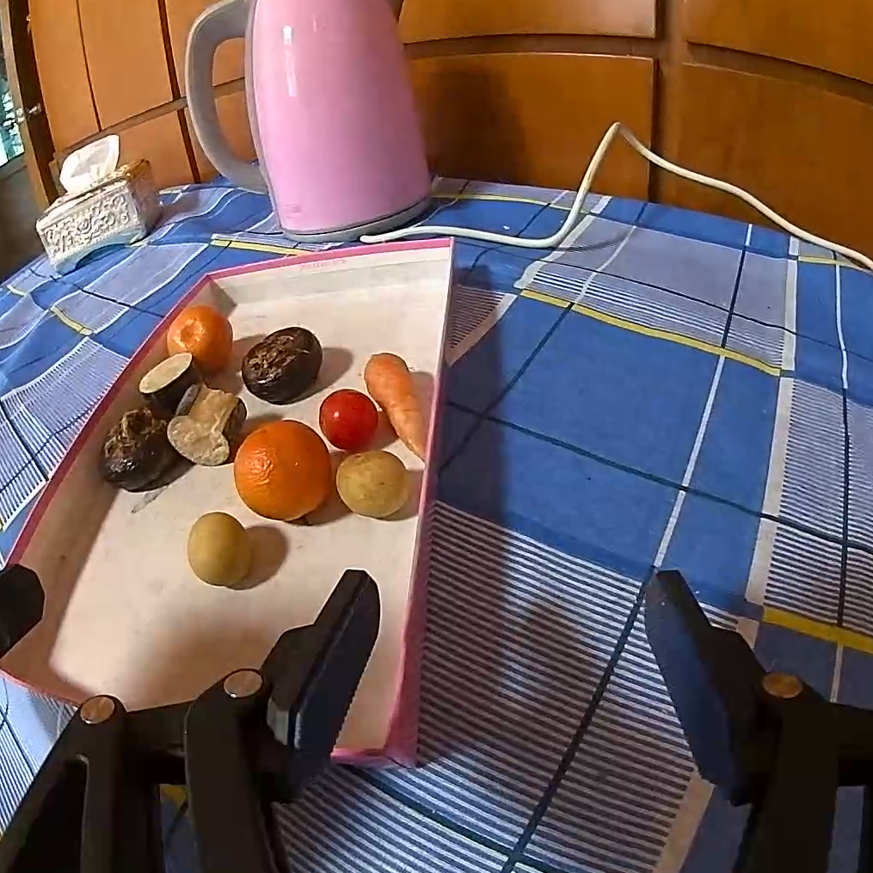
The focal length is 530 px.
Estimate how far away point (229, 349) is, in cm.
27.4
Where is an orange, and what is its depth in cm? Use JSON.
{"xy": [285, 479], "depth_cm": 18.1}
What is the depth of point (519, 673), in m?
0.158
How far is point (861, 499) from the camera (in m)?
0.206
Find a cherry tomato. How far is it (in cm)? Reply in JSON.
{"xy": [347, 416], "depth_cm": 21.3}
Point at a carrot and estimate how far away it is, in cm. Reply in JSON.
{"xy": [385, 374], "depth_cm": 23.4}
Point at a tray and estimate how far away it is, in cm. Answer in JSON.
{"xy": [127, 626], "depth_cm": 16.0}
